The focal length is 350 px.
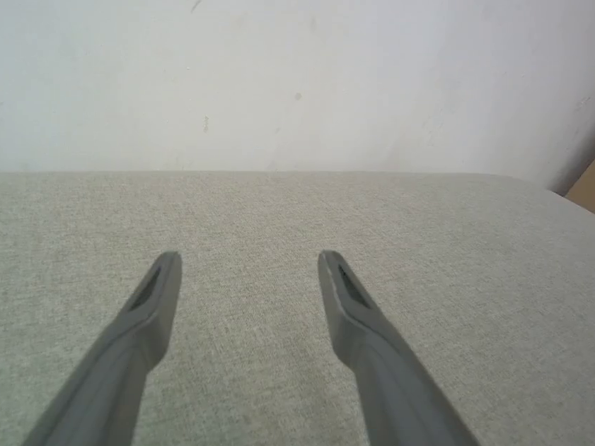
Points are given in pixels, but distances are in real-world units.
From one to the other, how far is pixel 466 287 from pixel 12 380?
0.836 feet

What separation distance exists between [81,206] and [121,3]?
22.0 cm

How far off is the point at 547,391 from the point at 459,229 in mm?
155

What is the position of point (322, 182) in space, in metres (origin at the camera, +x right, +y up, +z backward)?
(0.024, 0.040, -0.350)

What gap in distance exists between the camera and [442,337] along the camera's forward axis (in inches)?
7.85

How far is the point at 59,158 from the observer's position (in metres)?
0.378

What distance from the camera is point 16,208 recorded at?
0.217m

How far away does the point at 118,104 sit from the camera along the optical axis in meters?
0.373

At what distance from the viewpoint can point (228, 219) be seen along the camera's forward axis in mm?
256

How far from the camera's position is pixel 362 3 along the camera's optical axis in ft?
1.421

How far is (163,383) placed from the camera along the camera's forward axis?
0.465 ft

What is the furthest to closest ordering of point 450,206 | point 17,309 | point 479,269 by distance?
point 450,206 > point 479,269 > point 17,309

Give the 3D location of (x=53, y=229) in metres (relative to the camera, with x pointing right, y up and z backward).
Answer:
(-0.157, -0.004, -0.207)

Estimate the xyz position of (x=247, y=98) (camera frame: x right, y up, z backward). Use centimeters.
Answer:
(-6.6, 16.3, -44.3)

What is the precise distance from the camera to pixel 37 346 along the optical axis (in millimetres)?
141

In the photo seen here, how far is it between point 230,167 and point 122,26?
0.225 metres

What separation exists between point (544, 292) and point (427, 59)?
41.6 cm

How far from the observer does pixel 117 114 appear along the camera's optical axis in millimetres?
379

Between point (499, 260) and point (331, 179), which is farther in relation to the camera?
point (331, 179)

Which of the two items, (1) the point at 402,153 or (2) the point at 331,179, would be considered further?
(1) the point at 402,153

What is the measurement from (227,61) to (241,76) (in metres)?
0.027

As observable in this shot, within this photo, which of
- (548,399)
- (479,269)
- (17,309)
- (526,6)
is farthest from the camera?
(526,6)

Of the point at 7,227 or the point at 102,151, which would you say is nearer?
the point at 7,227
